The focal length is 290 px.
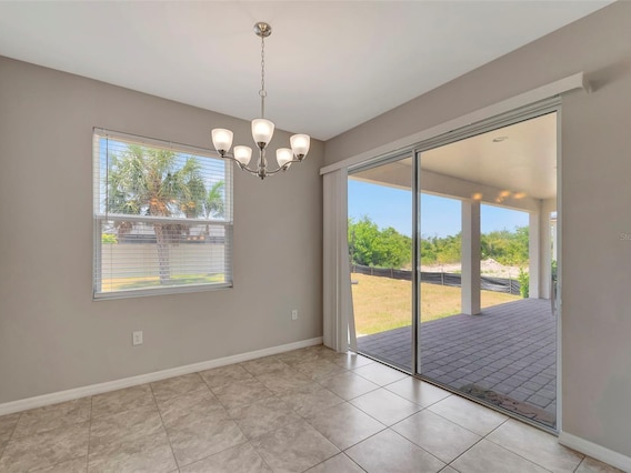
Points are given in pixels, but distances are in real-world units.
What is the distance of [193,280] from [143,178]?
1.13 m

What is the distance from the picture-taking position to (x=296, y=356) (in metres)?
3.46

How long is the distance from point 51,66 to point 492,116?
3575 mm

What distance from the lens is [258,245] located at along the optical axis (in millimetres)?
3459

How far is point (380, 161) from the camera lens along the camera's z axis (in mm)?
3441

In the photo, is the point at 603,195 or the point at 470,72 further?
the point at 470,72

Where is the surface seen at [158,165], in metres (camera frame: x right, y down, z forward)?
(-1.56, -0.70, 2.85)

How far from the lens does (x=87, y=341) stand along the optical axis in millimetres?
2486

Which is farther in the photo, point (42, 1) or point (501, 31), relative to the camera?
point (501, 31)

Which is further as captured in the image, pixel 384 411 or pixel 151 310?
pixel 151 310

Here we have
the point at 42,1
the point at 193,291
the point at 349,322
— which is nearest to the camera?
the point at 42,1

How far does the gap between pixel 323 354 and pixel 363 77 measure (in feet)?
9.85

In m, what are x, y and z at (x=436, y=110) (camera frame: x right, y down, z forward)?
(1.11, -1.17, 2.78)

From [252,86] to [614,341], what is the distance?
322 cm

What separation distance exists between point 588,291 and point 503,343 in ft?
2.73

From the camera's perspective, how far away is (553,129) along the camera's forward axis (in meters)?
2.19

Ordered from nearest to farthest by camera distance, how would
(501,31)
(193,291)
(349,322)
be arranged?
(501,31)
(193,291)
(349,322)

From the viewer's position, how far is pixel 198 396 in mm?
2519

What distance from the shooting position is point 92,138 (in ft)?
8.25

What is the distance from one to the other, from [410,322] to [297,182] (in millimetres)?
2125

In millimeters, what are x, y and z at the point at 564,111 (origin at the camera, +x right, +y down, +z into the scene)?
(1669, -840, 2041)

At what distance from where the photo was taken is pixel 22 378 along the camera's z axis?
224 cm

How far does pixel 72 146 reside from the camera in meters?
2.43
